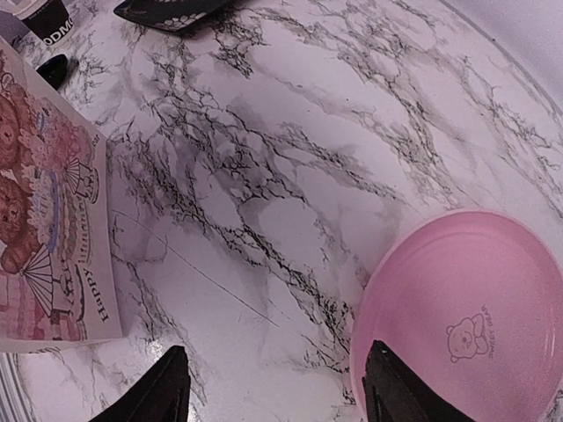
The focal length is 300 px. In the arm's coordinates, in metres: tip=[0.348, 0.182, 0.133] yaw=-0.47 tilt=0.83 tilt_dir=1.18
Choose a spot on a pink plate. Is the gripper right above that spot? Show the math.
Pink plate: at (464, 298)
Going straight down, the gripper lands at: (291, 340)
Offset right in the image ≈ 0.137 m
Offset up in the image ≈ 0.020 m
Image right, in the arm's axes = (cos(yaw), sin(yaw)) = (cos(-0.47), sin(-0.47)) = (0.892, -0.453)
Image up, in the arm's axes = (-sin(yaw), cos(yaw)) = (0.453, 0.892)
Move = offset right × image right + offset up × image up = 0.137 × (0.892, -0.453) + 0.020 × (0.453, 0.892) = (0.131, -0.044) m
New position = tip + move = (0.348, 0.182) + (0.131, -0.044) = (0.479, 0.138) m
Length of the move = √(0.131² + (-0.044)²) = 0.138 m
Lined up (within 0.02 m)? 0.138 ≥ 0.02, so no
